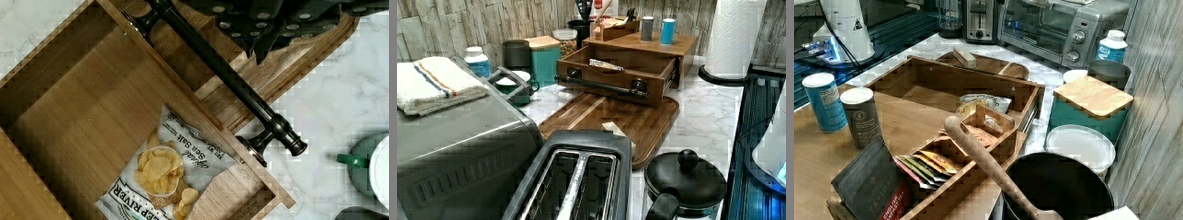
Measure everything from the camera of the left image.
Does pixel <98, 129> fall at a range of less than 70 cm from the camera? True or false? true
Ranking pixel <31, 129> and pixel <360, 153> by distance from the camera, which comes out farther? pixel <31, 129>
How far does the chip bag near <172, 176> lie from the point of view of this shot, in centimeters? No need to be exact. 37 cm
